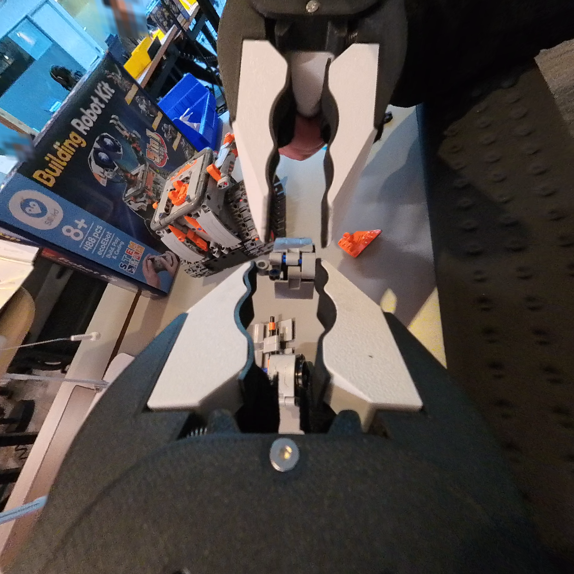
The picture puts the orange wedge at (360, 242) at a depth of 259mm.
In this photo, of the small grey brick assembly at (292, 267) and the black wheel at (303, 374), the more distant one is the black wheel.
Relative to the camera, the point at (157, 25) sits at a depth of 2189mm.
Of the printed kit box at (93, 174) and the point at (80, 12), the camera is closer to the printed kit box at (93, 174).
